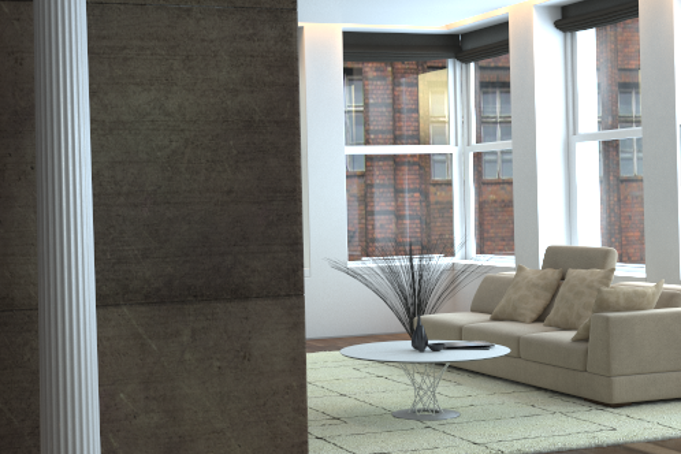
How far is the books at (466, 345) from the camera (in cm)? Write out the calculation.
Edge pixels: (432, 346), (492, 344)
Physical span ≈ 36.8 cm
Span in the image = sqrt((492 - 432)^2 + (346 - 344)^2) = 60 px
Focal length ≈ 1210 px
Depth = focal length * physical span / span in the image = 1210 * 36.8 / 60 = 742.1 cm
